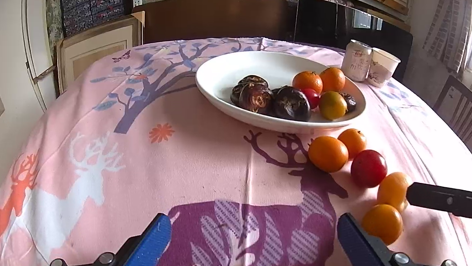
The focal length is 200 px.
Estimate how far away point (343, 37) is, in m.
1.01
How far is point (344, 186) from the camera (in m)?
0.19
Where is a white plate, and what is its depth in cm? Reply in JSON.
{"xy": [216, 77], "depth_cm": 30.1}
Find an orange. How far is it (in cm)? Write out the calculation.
Pixel: (327, 152)
Opposite edges: (316, 167), (339, 140)
Size in the image = √((339 - 316)² + (167 - 140)²) = 35 px
Actual size ≈ 3.5 cm
Depth = focal length · actual size / size in the image = 200 · 3.5 / 35 = 20.0 cm
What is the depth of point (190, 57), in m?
0.41
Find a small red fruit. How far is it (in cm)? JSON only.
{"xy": [368, 168], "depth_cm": 17.5}
